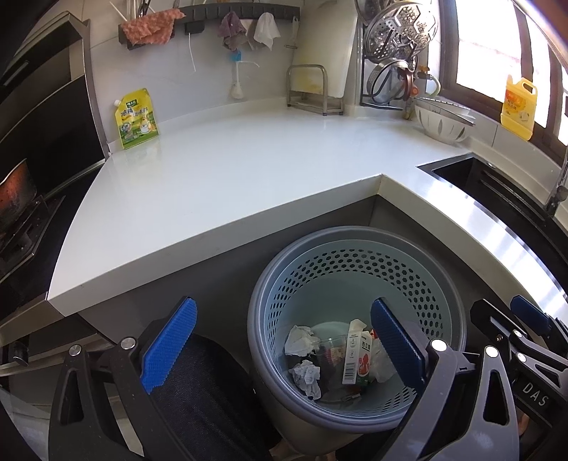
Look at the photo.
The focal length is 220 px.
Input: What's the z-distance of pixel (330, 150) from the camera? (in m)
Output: 0.356 m
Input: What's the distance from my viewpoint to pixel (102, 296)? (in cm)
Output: 17.5 cm
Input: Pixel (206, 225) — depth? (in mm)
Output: 211 mm
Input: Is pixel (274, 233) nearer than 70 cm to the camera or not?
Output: yes
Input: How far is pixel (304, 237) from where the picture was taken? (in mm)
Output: 290 mm
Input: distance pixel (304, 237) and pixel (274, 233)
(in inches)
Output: 1.8 in
